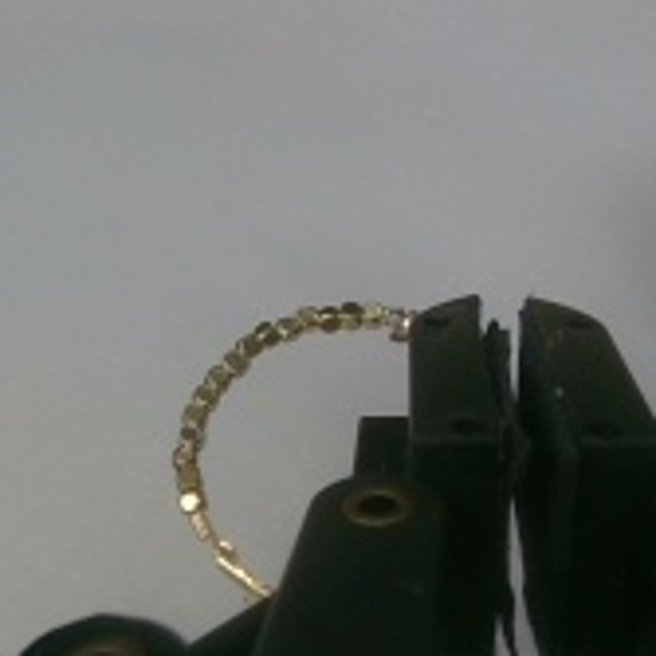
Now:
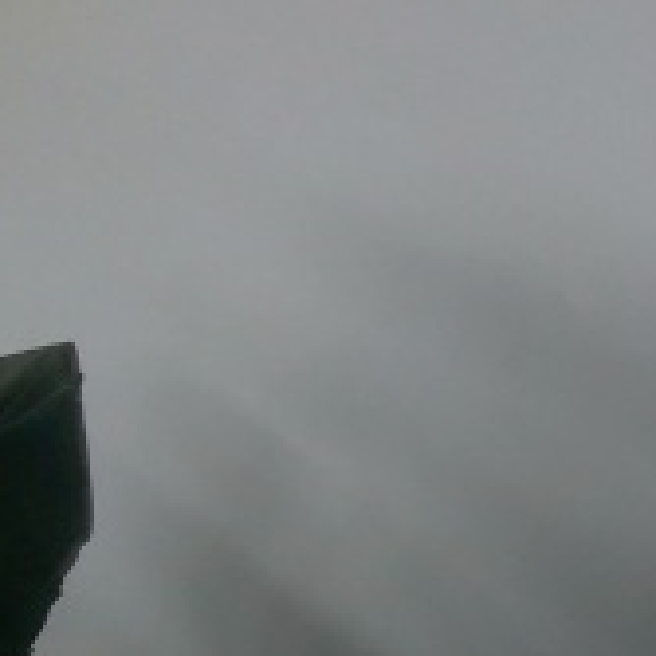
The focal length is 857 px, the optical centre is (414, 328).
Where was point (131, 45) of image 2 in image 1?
out of view
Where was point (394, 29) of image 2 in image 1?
out of view
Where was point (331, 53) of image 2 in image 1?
out of view
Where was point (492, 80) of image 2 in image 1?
out of view
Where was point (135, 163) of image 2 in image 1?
out of view
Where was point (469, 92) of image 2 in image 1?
out of view
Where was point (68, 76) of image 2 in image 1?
out of view
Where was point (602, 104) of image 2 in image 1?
out of view
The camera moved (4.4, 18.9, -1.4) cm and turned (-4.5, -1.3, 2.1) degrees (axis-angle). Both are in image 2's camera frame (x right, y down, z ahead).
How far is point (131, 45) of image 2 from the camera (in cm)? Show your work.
Same point in image 1: out of view, so can't triangulate
Depth by eye ≈ 17.8 cm
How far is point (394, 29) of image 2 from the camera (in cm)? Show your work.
Same point in image 1: out of view, so can't triangulate
Depth by eye ≈ 17.0 cm
